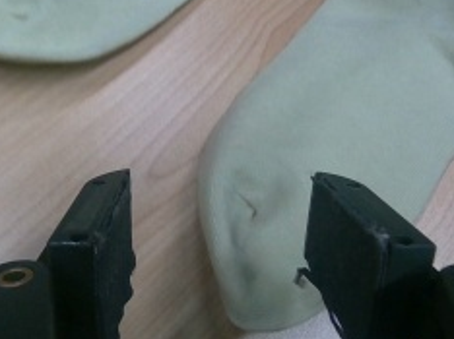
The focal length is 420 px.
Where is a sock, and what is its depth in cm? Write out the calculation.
Pixel: (363, 107)
Edge pixels: (274, 62), (424, 203)
Apparent span = sqrt((424 - 274)**2 + (203 - 62)**2) = 206 px
Physical span ~ 7.3 cm
Distance = focal length * physical span / apparent span = 420 * 7.3 / 206 = 14.9 cm
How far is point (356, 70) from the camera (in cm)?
16.0
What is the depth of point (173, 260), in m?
0.126
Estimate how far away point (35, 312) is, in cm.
6.1
